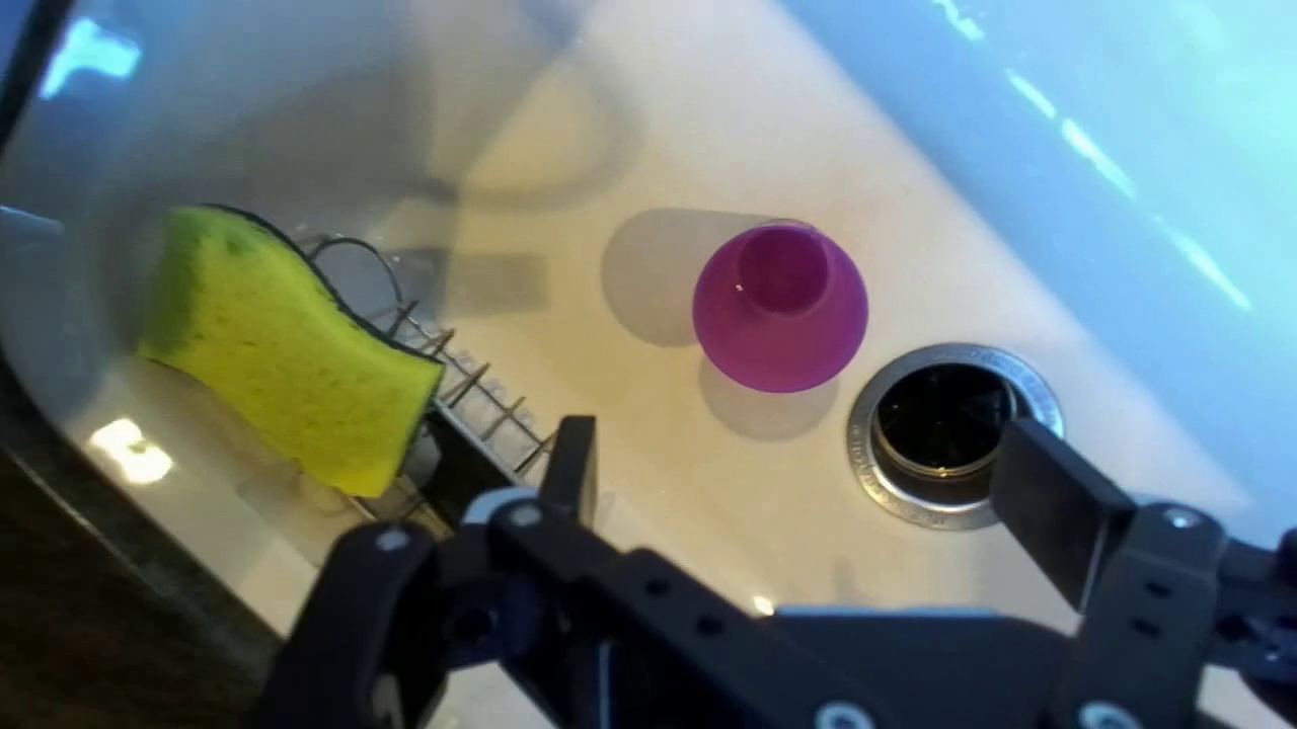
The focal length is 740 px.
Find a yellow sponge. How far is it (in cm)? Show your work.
Pixel: (294, 350)
Edges: (234, 413), (328, 286)
Apparent size = sqrt((328 - 234)^2 + (413 - 286)^2) = 158 px
Actual size: about 6.6 cm
Distance = focal length * actual size / apparent size = 740 * 6.6 / 158 = 30.9 cm
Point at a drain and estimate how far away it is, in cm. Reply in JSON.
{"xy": [945, 420], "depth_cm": 42.3}
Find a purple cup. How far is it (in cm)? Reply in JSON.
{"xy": [779, 308], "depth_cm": 41.0}
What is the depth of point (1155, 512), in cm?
11.8
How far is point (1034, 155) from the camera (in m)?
0.36
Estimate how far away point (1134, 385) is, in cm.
38.2
